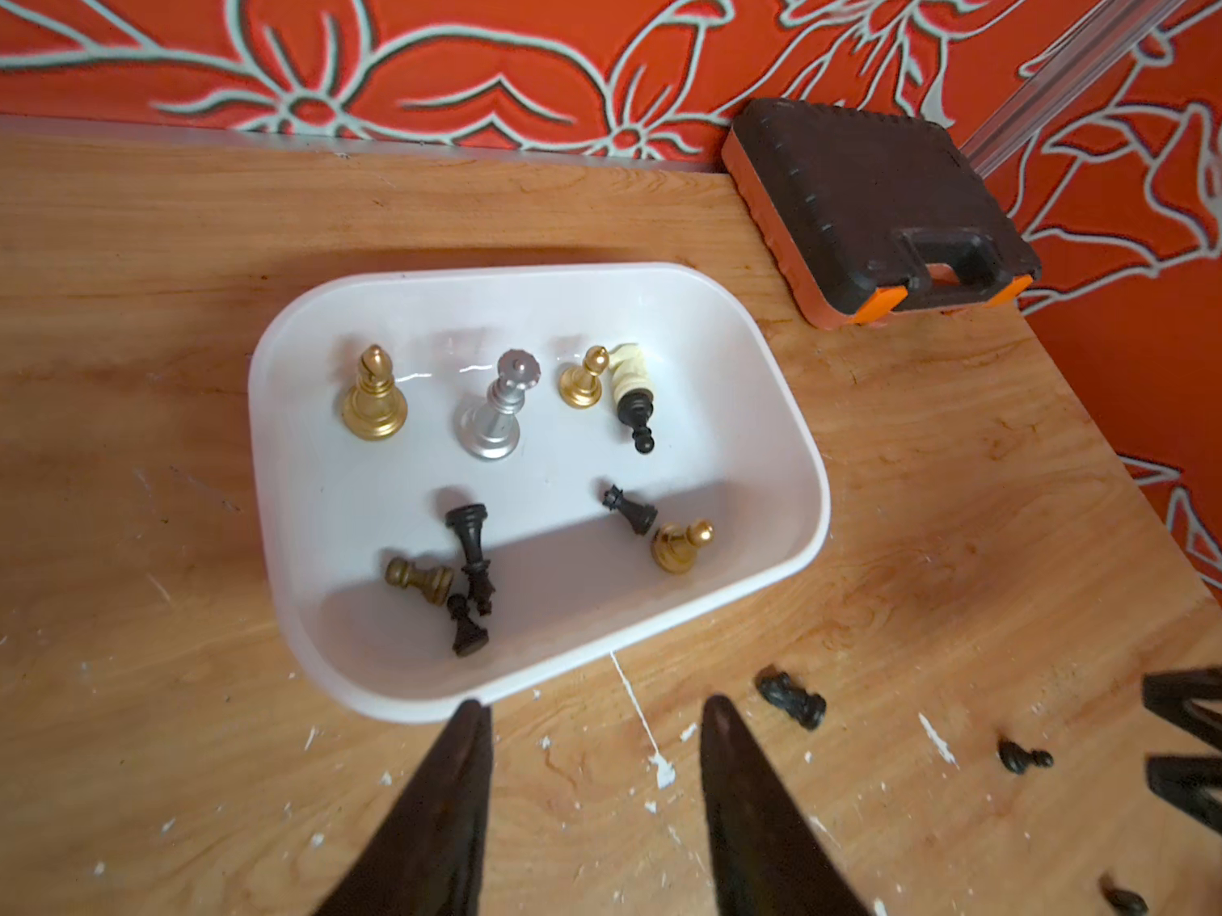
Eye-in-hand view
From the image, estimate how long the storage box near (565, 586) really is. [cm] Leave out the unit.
24.9

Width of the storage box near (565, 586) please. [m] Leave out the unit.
0.164

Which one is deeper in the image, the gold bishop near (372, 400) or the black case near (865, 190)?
black case

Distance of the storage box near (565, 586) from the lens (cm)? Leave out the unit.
26.6

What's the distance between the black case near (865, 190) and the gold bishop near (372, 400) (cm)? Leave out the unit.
40.7

